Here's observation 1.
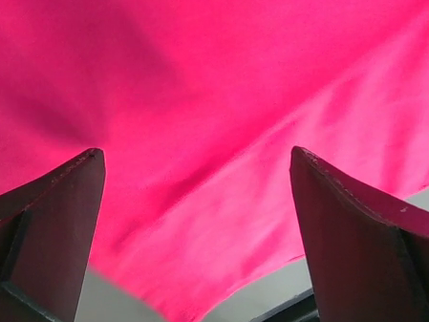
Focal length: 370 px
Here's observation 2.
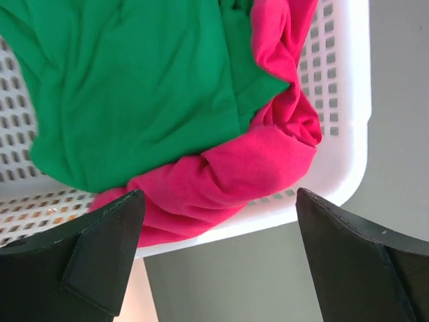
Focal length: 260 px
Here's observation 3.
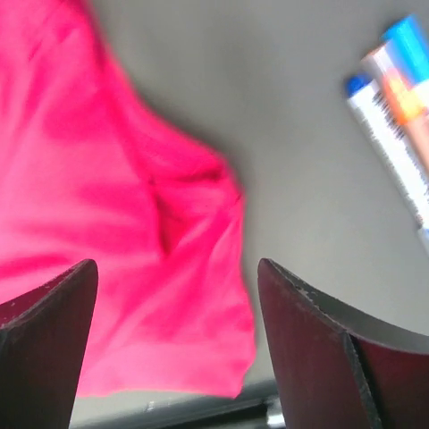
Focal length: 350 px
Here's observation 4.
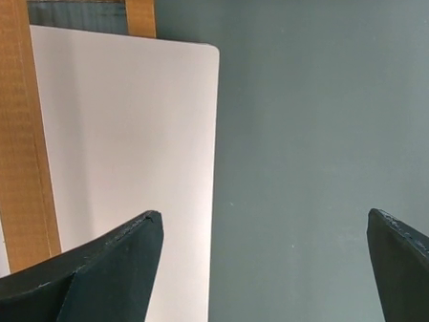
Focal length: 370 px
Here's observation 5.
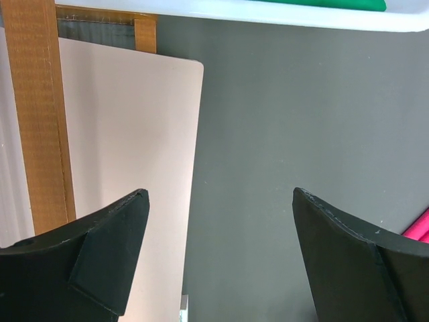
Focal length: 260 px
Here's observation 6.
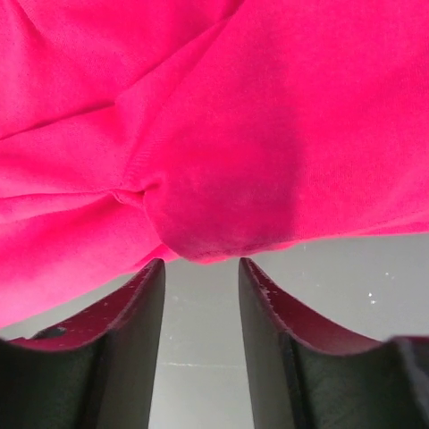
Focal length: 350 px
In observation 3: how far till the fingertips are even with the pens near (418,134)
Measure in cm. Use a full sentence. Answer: The remaining forward travel before the fingers are even with the pens near (418,134) is 6.4 centimetres.
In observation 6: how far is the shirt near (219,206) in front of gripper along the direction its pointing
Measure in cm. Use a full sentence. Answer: The approach depth from the fingertips to the shirt near (219,206) is about 0.5 centimetres.
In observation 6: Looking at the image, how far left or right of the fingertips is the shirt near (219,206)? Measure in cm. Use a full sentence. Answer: To be in line with the shirt near (219,206), the fingertips should slide 0.7 centimetres to the right.
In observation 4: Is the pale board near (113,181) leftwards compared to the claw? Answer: Yes
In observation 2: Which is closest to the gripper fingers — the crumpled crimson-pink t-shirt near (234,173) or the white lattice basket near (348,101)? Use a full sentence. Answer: Comparing the crumpled crimson-pink t-shirt near (234,173) with the white lattice basket near (348,101), the fingertips are nearer to the crumpled crimson-pink t-shirt.
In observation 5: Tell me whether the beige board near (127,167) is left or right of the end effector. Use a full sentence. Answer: Aligning the TCP with the beige board near (127,167) requires a shift to the left.
